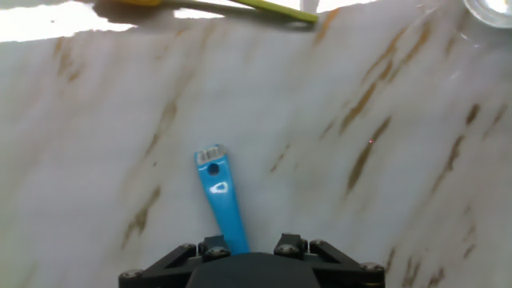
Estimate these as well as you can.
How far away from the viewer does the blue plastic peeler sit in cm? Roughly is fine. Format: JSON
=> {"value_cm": 28}
